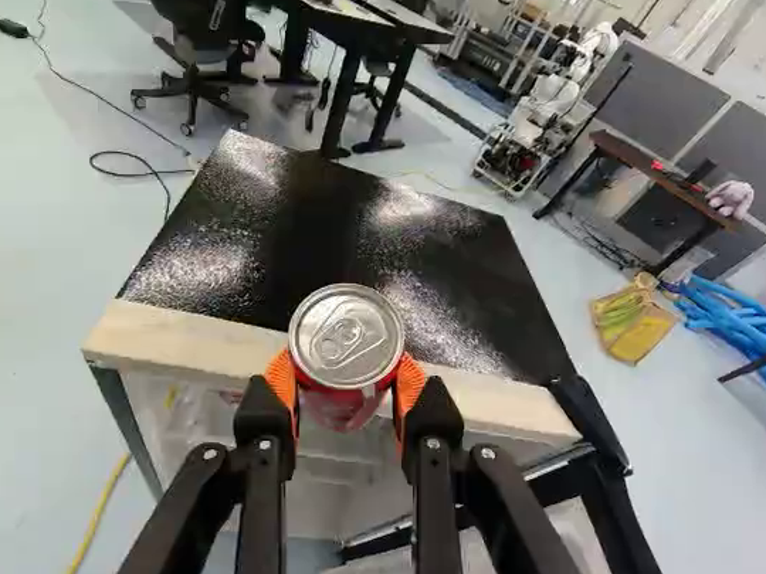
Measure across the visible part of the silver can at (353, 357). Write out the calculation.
Real size ~ 5.5 cm
Endpoints: (291, 357), (400, 357)
Apparent size = 400 - 291 = 109 px
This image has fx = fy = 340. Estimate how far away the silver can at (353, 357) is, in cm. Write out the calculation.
Distance = focal length * real size / apparent size = 340 * 5.5 / 109 = 17.2 cm
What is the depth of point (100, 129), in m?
1.685
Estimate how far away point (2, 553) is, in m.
0.674
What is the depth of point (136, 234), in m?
1.330
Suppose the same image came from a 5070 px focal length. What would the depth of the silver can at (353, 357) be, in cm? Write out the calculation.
Distance = focal length * real size / apparent size = 5070 * 5.5 / 109 = 255.8 cm
